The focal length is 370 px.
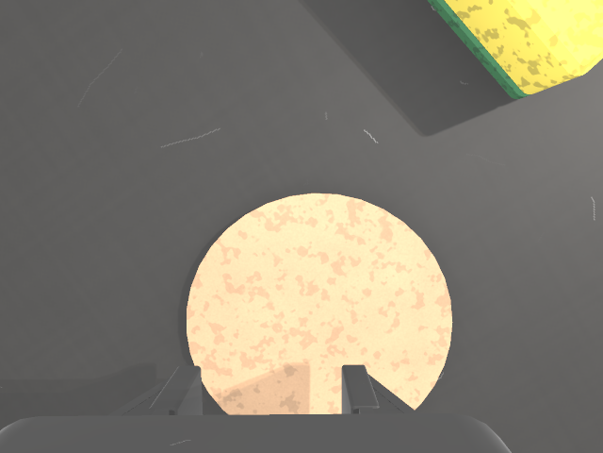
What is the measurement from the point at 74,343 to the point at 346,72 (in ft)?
0.445

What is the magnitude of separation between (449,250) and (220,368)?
91 millimetres

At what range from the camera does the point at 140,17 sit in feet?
0.399

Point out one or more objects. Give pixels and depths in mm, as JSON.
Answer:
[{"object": "coaster", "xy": [317, 307], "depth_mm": 129}]

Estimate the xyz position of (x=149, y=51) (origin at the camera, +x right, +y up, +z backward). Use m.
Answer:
(-0.050, 0.058, -0.123)

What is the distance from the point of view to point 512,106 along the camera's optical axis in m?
0.124

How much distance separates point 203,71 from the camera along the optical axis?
0.123 metres

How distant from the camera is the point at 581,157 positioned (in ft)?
0.411

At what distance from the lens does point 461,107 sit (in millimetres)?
124

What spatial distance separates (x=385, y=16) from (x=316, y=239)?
0.076 metres

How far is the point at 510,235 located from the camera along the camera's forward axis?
12.9 cm

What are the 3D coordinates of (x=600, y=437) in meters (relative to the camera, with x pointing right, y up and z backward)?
(0.110, -0.078, -0.137)

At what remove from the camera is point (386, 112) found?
4.90 inches

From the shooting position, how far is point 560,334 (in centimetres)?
13.3

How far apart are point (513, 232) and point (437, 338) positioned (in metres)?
0.045
